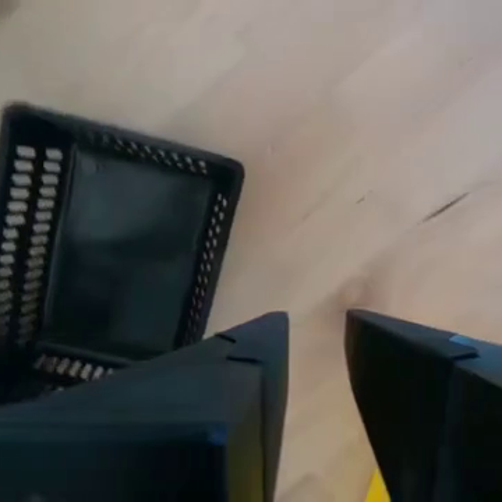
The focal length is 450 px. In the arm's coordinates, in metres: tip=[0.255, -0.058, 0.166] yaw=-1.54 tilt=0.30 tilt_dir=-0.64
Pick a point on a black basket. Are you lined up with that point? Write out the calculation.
Black basket: at (116, 200)
Going straight down, the gripper lands at: (233, 252)
Error right in the image ≈ -0.068 m
Error up in the image ≈ 0.033 m
Image right, in the arm's axes = (cos(yaw), sin(yaw)) = (cos(-1.54), sin(-1.54)) = (0.031, -1.000)
Image up, in the arm's axes = (-sin(yaw), cos(yaw)) = (1.000, 0.031)
Move = error right · image right + error up · image up = -0.068 · (0.031, -1.000) + 0.033 · (1.000, 0.031) = (0.031, 0.069) m
Goal = tip + move = (0.255, -0.058) + (0.031, 0.069) = (0.286, 0.011) m
Distance to move = √(0.031² + 0.069²) = 0.076 m
Lined up (within 0.02 m)? 0.076 ≥ 0.02, so no
